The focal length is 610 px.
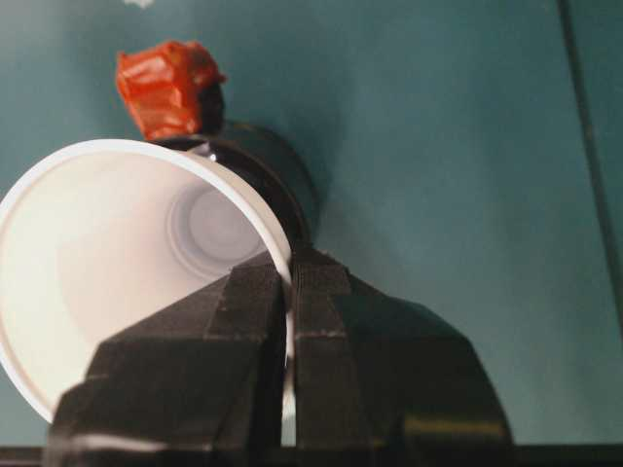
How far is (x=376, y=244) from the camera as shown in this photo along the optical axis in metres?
0.256

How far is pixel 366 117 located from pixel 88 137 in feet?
0.377

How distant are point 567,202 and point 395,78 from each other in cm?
8.6

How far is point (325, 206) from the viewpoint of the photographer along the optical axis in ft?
0.828

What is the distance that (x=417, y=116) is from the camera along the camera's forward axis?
240 mm

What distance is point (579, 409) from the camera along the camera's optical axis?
0.894 feet

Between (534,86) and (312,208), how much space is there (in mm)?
98

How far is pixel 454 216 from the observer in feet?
0.822

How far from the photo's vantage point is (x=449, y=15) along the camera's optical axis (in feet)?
0.749

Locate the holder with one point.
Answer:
(272, 173)

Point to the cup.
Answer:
[118,264]

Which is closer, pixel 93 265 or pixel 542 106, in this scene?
pixel 93 265

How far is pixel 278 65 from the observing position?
9.34 inches

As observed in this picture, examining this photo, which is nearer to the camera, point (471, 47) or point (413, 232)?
point (471, 47)

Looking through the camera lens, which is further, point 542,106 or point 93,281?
point 542,106

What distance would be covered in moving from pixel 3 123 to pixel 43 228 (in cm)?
14.1

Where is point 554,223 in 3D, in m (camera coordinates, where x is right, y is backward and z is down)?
(0.095, -0.249, -0.016)

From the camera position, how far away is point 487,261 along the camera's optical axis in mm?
255

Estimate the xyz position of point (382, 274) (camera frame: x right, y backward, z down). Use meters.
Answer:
(0.025, -0.259, 0.005)
